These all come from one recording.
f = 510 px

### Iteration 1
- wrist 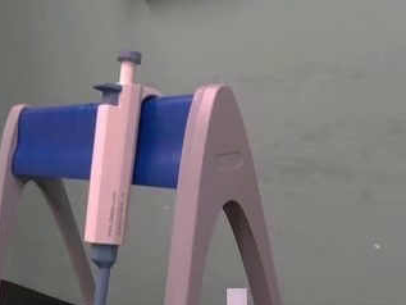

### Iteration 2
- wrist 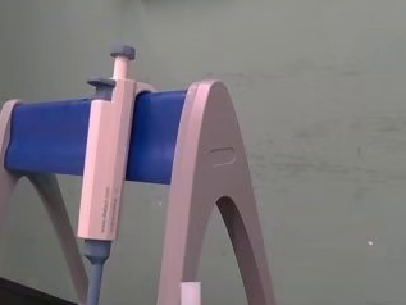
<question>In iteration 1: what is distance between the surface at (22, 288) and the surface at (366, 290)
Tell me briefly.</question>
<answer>About 520 mm, straight-line.</answer>
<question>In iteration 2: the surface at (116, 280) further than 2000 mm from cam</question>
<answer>No.</answer>
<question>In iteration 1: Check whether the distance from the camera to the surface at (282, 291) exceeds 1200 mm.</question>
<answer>No.</answer>
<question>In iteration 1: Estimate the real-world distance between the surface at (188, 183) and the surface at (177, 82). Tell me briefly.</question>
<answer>About 565 mm.</answer>
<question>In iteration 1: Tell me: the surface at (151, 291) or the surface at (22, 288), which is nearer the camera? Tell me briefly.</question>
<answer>Pretty sure it's the surface at (22, 288).</answer>
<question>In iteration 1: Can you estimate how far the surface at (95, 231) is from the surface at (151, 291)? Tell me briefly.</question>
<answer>Best guess: 640 mm.</answer>
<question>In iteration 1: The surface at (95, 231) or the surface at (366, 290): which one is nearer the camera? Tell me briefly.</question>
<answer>The surface at (95, 231) is nearer the lens.</answer>
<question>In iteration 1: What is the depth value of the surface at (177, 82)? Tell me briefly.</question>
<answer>Approximately 881 mm.</answer>
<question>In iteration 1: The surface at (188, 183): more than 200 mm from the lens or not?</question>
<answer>Yes.</answer>
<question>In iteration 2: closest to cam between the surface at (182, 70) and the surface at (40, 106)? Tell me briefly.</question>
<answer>Looks like the surface at (40, 106).</answer>
